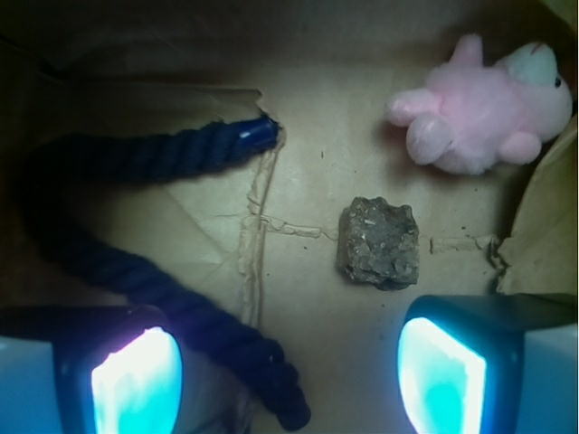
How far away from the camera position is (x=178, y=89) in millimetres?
130

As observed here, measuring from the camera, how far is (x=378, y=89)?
0.424 feet

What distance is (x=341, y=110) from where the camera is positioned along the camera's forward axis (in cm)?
13.1

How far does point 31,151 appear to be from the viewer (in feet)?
0.363

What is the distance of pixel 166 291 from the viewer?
4.41 inches

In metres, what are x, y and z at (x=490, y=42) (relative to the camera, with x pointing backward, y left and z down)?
(-0.110, -0.087, -0.072)

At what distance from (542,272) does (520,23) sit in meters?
0.107

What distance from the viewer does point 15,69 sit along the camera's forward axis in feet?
0.313

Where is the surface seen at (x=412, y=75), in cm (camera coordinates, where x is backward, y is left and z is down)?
(-12.6, -6.0, -6.4)

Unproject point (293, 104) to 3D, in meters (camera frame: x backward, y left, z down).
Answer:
(-0.130, -0.008, -0.051)

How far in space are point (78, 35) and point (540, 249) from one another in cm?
21.5

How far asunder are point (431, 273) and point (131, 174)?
134 millimetres

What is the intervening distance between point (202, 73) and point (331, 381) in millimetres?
147

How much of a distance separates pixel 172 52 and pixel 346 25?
0.245 ft

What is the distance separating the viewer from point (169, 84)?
0.425ft

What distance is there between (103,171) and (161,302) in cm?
5.6

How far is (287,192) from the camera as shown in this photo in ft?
0.429

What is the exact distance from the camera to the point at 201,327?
0.104 m
